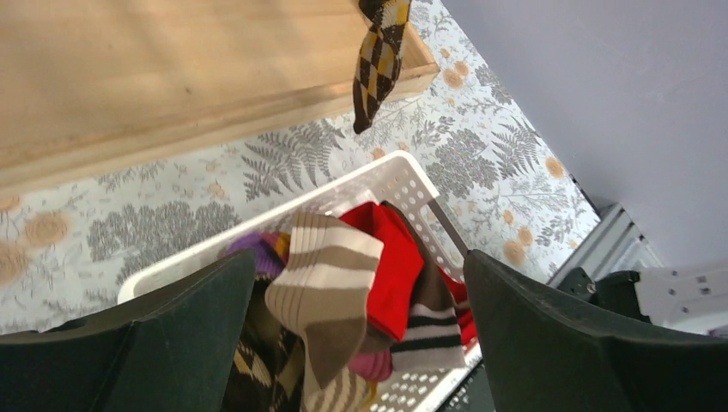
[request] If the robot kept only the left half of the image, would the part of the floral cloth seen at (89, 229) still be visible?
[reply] yes
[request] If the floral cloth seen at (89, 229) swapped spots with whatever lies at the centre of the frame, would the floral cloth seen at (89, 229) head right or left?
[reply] right
